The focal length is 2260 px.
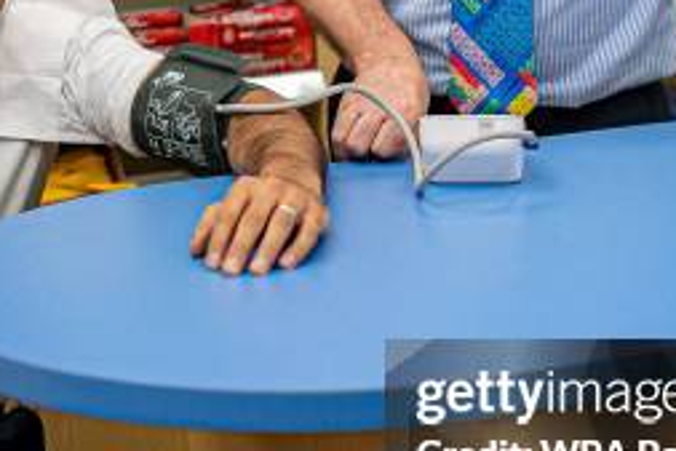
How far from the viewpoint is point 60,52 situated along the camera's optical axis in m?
2.82

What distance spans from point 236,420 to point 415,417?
152 mm

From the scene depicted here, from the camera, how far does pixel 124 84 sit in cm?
273

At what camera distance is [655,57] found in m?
3.11

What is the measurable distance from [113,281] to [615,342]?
507mm

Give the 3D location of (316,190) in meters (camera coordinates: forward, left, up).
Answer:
(2.38, 0.02, 0.04)

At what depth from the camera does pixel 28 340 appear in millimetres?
2020

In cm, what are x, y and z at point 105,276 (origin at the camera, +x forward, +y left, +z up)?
(221, 23, -5)

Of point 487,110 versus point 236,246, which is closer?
point 236,246

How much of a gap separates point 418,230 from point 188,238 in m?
0.24

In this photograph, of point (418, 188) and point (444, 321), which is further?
point (418, 188)

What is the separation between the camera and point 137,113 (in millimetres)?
2684

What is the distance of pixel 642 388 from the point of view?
200 cm

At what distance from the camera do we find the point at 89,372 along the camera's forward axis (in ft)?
6.32

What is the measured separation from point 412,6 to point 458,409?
1.19 meters

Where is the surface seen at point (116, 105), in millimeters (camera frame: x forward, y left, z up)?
(2722, 267, 145)

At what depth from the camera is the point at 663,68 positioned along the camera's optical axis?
3.13 meters

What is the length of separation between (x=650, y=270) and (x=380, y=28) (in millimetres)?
795

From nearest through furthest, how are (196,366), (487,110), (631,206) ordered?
(196,366)
(631,206)
(487,110)

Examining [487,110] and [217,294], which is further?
[487,110]

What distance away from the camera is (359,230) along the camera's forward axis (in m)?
2.35

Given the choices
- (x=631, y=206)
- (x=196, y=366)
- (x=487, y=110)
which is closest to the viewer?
(x=196, y=366)

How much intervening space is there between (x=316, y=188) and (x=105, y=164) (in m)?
1.93
